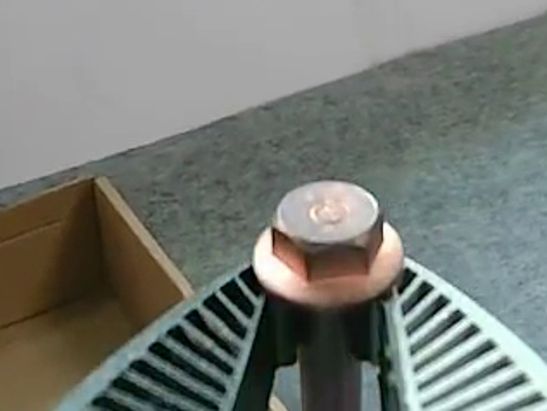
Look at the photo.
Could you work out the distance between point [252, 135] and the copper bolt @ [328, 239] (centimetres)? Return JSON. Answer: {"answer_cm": 42.5}
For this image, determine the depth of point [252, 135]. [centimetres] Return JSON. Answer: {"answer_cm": 52.7}
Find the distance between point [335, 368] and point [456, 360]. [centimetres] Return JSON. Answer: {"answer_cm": 2.4}
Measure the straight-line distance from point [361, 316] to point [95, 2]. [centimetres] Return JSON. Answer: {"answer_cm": 37.1}
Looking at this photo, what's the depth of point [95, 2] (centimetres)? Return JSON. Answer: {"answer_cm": 43.8}
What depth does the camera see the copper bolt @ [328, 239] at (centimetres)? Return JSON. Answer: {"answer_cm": 10.5}
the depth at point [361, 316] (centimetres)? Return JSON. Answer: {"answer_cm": 10.8}
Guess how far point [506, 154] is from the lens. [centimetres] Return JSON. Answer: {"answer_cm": 50.0}
